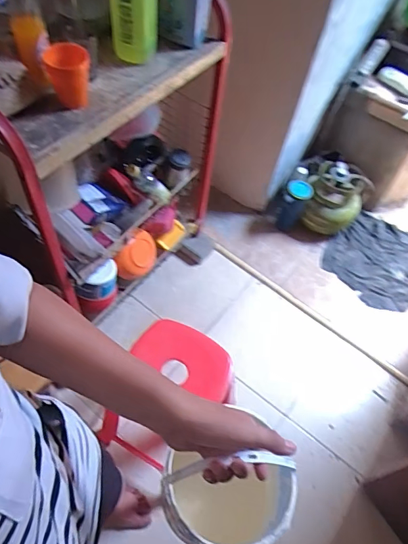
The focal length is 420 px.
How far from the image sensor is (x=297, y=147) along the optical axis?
1878 millimetres

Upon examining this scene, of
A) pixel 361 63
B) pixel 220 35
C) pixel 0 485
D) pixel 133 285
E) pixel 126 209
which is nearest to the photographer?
pixel 0 485

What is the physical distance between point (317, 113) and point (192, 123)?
26.60 inches

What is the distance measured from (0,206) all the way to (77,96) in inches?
13.81

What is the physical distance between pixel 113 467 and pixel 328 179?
1.46 m

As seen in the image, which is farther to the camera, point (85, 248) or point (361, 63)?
point (361, 63)

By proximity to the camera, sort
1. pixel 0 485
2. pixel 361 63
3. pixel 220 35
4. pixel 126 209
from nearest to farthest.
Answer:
pixel 0 485 → pixel 220 35 → pixel 126 209 → pixel 361 63

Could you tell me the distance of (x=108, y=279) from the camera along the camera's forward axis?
1.37 metres

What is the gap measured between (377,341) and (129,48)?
1.33 metres

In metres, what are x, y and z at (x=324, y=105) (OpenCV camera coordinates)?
(0.510, -0.701, 1.782)

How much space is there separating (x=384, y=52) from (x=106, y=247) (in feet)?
4.68

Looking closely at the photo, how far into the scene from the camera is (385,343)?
1647 millimetres

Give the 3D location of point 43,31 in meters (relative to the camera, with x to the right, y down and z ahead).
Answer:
(-0.342, -0.512, 0.897)

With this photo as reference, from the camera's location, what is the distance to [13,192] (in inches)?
40.99

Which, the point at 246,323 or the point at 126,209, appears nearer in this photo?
the point at 126,209

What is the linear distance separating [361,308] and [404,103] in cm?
84.8

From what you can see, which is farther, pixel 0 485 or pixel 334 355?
pixel 334 355

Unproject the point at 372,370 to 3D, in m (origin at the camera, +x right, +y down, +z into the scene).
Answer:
(0.630, 0.365, 1.587)

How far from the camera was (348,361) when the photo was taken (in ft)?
5.31

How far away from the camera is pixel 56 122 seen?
901 millimetres

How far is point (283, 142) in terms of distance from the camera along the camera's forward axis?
6.063 ft

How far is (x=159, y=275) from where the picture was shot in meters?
1.79

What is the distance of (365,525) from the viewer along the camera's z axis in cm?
131.7
